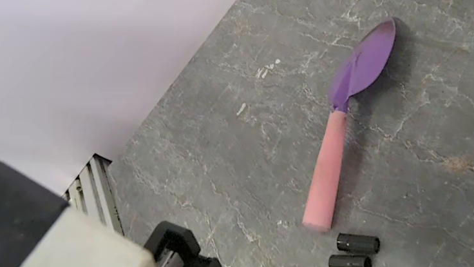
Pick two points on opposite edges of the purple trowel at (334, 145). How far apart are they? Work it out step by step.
Real span ≈ 19.2 cm
Edge pixels: (306, 226), (375, 27)
Span in pixels = √((375 − 306)² + (226 − 27)²) = 211 px
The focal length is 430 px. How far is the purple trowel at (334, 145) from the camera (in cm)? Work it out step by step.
Distance from the camera = focal length × real span ÷ span in pixels = 430 × 19.2 ÷ 211 = 39.1 cm
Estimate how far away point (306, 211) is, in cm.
37.6
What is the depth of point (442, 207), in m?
0.331
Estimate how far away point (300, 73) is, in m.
0.480
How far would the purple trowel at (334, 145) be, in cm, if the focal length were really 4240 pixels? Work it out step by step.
Distance from the camera = focal length × real span ÷ span in pixels = 4240 × 19.2 ÷ 211 = 385.8 cm
